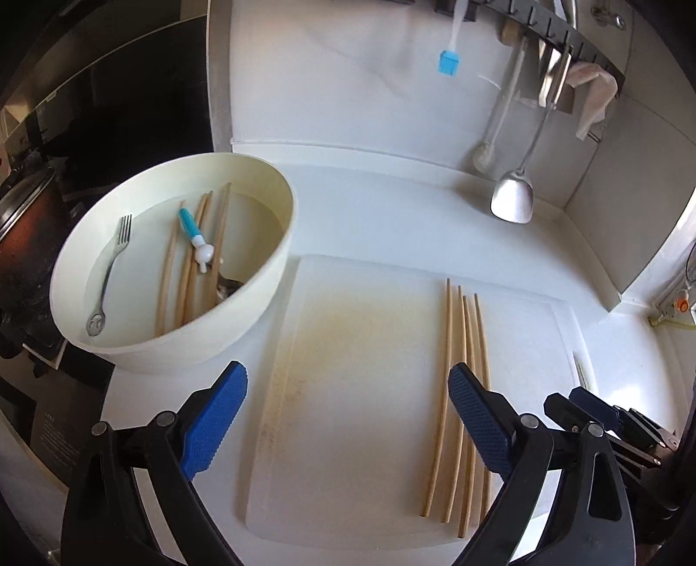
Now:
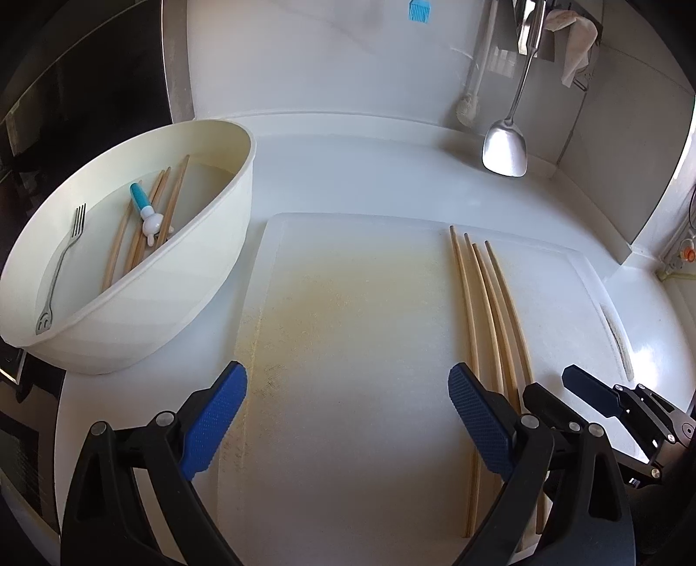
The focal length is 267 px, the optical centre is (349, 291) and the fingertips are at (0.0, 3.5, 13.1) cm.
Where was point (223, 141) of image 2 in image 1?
[264, 180]
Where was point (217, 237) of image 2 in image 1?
[268, 284]
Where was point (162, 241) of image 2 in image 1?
[216, 273]
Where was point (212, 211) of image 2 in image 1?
[269, 268]
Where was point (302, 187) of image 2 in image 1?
[330, 228]
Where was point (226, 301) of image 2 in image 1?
[265, 326]
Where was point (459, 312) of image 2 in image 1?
[441, 354]
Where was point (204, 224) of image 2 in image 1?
[263, 279]
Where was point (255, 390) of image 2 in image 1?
[287, 397]
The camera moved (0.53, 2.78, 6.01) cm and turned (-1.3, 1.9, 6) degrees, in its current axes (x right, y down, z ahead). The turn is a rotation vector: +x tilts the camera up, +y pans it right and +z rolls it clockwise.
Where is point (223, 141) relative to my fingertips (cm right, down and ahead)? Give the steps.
Match in image 1: (264, 180)
Lens distortion: too large to triangulate
Depth: about 22.1 cm
Right of the camera: about -13.0 cm
Down from the camera: about -15.4 cm
Offset = (right, down, depth) - fingertips = (-13.0, -15.4, 22.1) - (0.0, 3.5, 13.1) = (-13.0, -18.9, 9.0) cm
Between the fingers? no
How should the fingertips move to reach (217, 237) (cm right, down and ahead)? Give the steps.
Match in image 1: (268, 284)
Lens distortion: too large to triangulate
Depth: about 13.6 cm
Right of the camera: about -7.5 cm
Down from the camera: about -3.1 cm
Offset = (right, down, depth) - fingertips = (-7.5, -3.1, 13.6) - (0.0, 3.5, 13.1) = (-7.5, -6.6, 0.5) cm
Between the fingers? no
